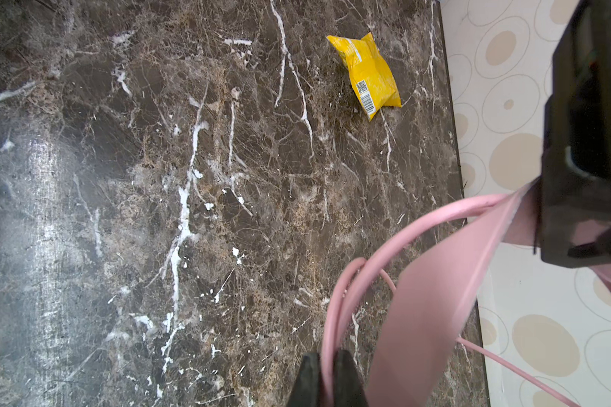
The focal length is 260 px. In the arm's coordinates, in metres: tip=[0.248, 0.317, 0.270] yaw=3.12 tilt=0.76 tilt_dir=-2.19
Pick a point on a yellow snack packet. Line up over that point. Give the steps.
Yellow snack packet: pixel (371, 76)
Going straight down, the gripper lands at: (226, 289)
Gap right in the image ≈ 0.188 m
Gap up in the image ≈ 0.296 m
Image right, in the arm's axes = (cos(yaw), sin(yaw)) = (cos(3.12), sin(3.12)) = (-1.000, 0.022)
Image up, in the arm's axes = (-sin(yaw), cos(yaw)) = (-0.022, -1.000)
Move = gap right × image right + gap up × image up = 0.188 × (-1.000, 0.022) + 0.296 × (-0.022, -1.000) = (-0.195, -0.292) m
Goal = tip + move = (0.248, 0.317) + (-0.195, -0.292) = (0.053, 0.025) m
Distance to move = √((-0.195)² + (-0.292)²) = 0.351 m
Lined up to begin with (within 0.02 m)? 0.351 ≥ 0.02, so no
